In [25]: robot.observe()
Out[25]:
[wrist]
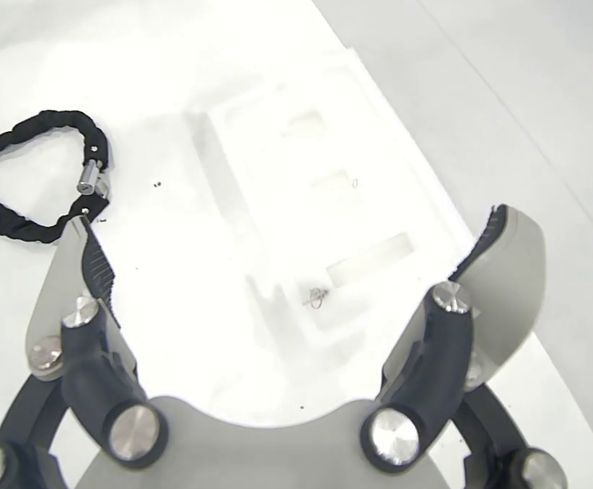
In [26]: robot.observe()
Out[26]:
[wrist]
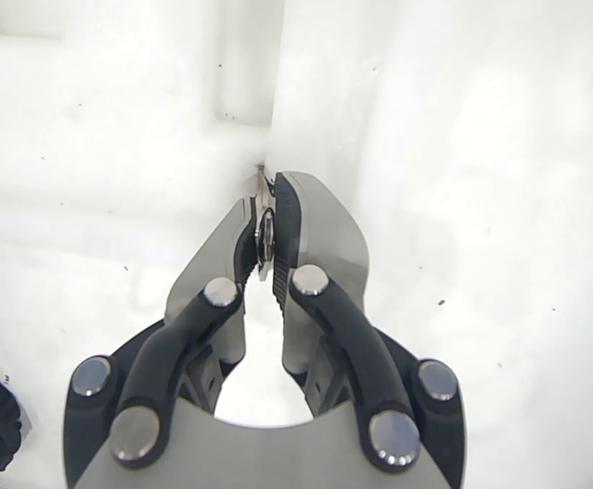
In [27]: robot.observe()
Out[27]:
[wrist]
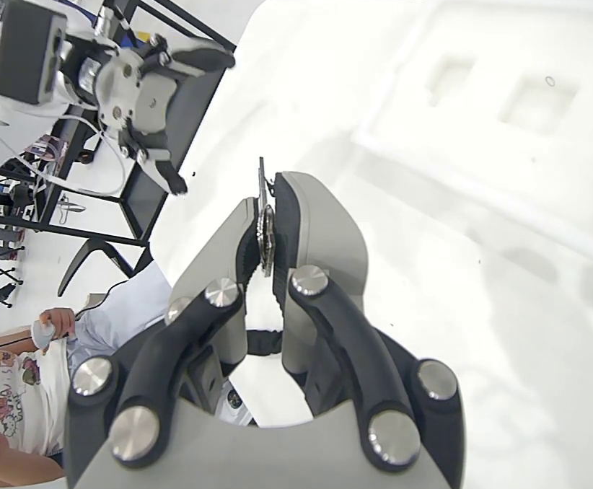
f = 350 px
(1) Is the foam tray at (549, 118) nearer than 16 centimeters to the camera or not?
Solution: nope
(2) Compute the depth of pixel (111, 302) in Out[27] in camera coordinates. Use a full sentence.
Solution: Pixel (111, 302) in Out[27] has a depth from the camera of 88.6 centimeters.
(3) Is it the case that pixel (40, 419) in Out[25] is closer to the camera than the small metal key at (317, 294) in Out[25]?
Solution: yep
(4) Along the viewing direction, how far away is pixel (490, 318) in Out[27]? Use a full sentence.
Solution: Relative to the camera, pixel (490, 318) in Out[27] sits at a depth of 33.1 centimeters.
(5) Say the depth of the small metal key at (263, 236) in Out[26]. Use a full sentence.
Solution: The camera sees the small metal key at (263, 236) in Out[26] at a depth of 11.4 centimeters.
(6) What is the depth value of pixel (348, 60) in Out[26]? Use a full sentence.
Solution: The depth of pixel (348, 60) in Out[26] is 12.8 centimeters.
